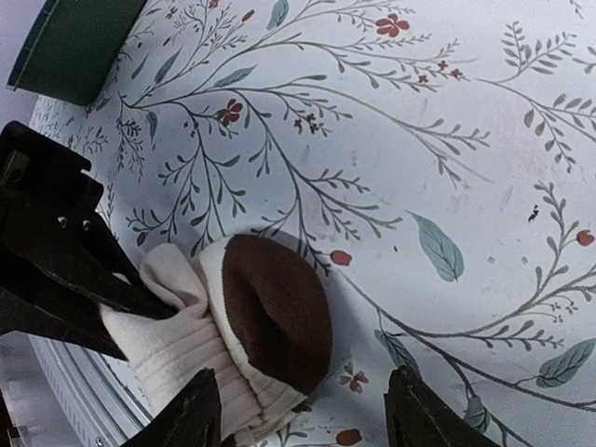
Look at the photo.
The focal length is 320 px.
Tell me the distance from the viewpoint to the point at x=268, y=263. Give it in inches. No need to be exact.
4 inches
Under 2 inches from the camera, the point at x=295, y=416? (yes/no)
no
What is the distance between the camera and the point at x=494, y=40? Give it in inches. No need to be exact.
4 inches
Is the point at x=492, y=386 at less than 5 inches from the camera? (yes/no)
yes
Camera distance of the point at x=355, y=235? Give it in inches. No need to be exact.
4 inches
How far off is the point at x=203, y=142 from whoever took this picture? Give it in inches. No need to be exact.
6 inches
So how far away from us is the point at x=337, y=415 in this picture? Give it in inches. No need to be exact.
4 inches
